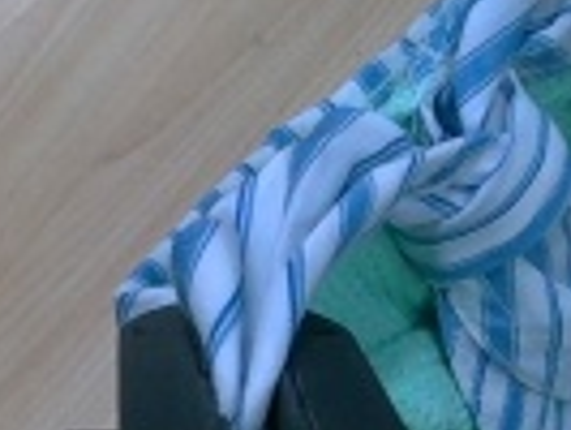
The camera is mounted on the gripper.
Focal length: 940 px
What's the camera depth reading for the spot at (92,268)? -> 24.6 cm or so.
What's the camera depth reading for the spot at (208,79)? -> 27.6 cm or so.
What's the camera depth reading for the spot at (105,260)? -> 24.7 cm or so.
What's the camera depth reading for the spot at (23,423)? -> 22.5 cm or so.
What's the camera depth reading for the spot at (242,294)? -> 9.0 cm or so.
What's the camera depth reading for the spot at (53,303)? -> 24.1 cm or so.
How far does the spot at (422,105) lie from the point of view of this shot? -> It's roughly 10.4 cm from the lens.
